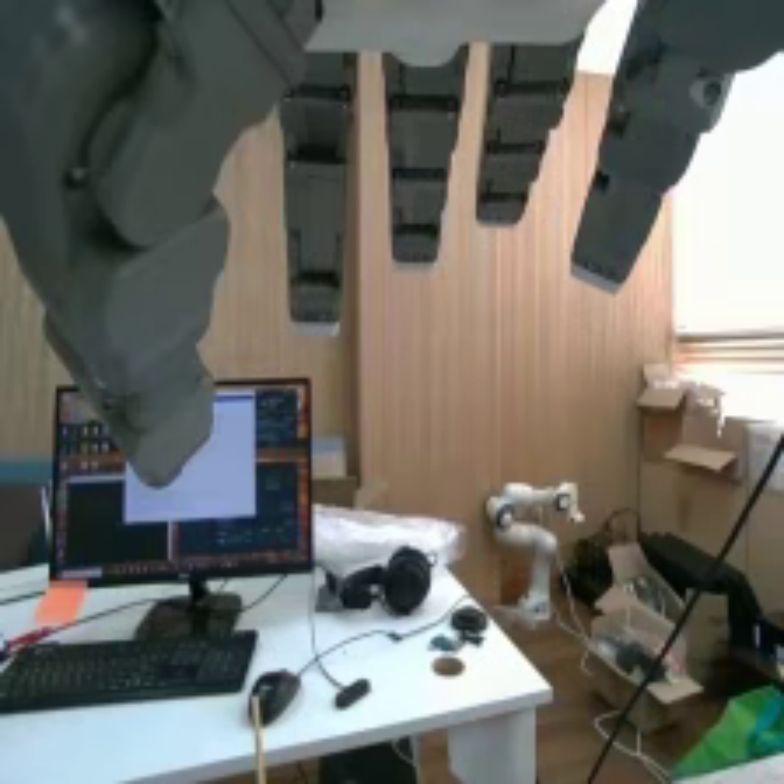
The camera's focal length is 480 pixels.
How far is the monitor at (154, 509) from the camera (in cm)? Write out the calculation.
Physical size ≈ 53.1 cm
Edge pixels: (54, 509), (309, 509)
Size in the image = 309 − 54 = 255 px
Depth = focal length × physical size ÷ size in the image = 480 × 53.1 ÷ 255 = 100.0 cm
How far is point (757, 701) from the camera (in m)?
1.632
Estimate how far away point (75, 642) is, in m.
0.966
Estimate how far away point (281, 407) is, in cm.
106.4
